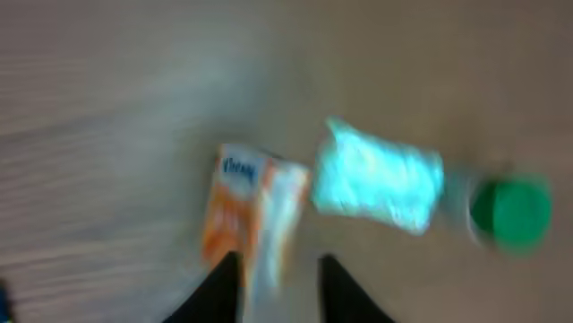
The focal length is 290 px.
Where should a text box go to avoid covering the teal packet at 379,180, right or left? Left.
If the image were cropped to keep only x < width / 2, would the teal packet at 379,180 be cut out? Yes.
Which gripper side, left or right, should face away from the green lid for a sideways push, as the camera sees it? Left.
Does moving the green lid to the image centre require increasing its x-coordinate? No.
